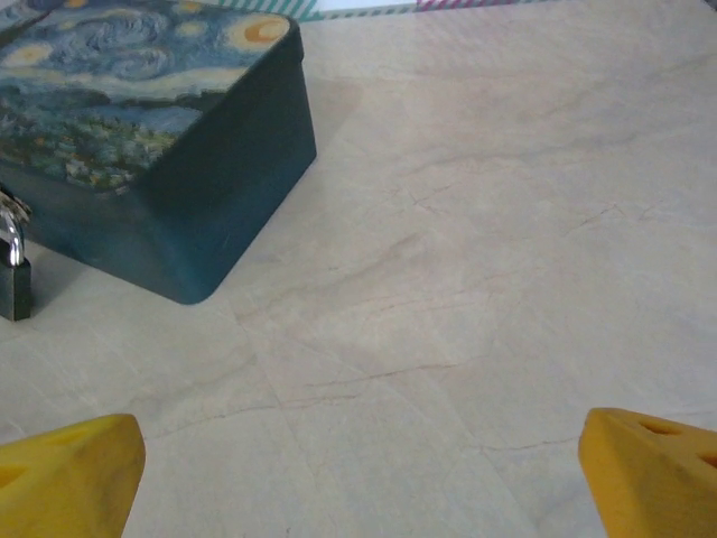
How much space is there between your fingertips and the lid?

approximately 18.7 centimetres

How much space is there between your fingertips and the padlock?

approximately 19.2 centimetres

